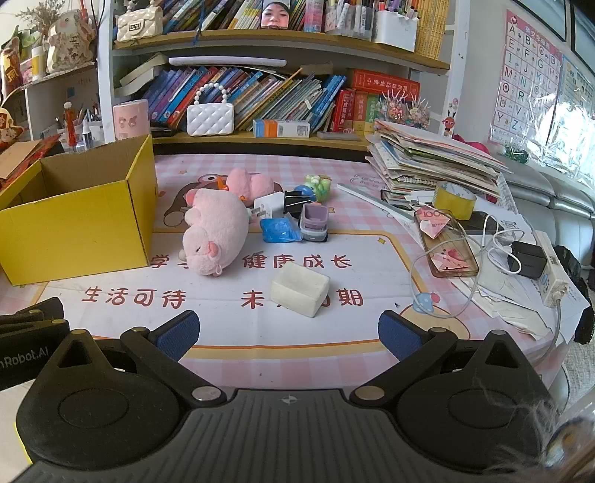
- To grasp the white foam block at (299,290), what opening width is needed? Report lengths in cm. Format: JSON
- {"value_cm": 5.8}
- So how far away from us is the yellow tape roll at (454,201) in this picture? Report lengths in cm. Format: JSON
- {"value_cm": 44.3}
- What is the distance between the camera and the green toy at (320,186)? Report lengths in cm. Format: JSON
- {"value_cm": 46.9}
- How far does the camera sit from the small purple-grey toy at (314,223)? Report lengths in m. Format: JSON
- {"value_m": 0.368}
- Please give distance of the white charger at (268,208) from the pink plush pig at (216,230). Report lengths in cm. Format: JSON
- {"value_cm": 13.3}
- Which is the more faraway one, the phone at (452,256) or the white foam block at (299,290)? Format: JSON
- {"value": "phone"}
